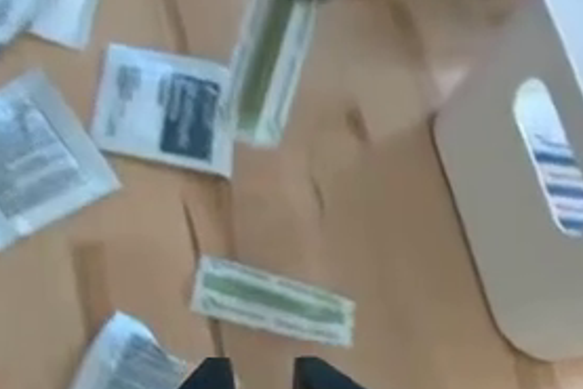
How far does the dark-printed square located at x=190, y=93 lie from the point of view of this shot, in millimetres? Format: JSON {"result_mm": 272}
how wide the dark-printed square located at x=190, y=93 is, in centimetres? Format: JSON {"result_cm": 2.1}
